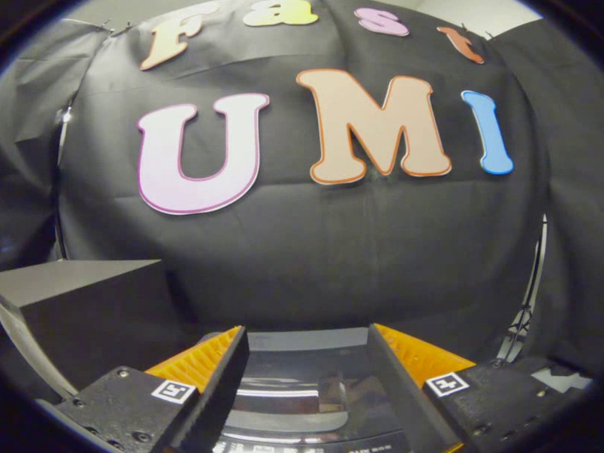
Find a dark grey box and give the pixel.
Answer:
(89, 311)

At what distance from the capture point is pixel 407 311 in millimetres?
477

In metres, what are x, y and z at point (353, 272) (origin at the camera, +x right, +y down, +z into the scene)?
(0.102, 0.104, 0.464)

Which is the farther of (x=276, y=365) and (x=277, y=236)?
(x=277, y=236)

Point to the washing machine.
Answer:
(304, 430)

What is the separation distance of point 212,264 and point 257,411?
0.313 metres

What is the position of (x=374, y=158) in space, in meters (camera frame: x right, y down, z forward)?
(0.146, -0.160, 0.460)

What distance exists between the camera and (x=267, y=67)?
43.2cm

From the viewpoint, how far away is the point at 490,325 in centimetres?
50.6

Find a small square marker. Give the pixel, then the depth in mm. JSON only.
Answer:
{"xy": [174, 391], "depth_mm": 60}

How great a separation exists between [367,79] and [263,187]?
14.89 inches

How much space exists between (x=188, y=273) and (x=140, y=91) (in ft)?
1.735

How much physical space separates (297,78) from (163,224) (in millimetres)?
449

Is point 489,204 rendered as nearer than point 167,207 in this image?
No

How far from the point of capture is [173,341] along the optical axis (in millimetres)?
348

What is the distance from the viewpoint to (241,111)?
0.436m

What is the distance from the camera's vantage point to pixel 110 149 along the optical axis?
41.1cm

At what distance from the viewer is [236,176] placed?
1.444 feet

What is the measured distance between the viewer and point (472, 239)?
0.480m
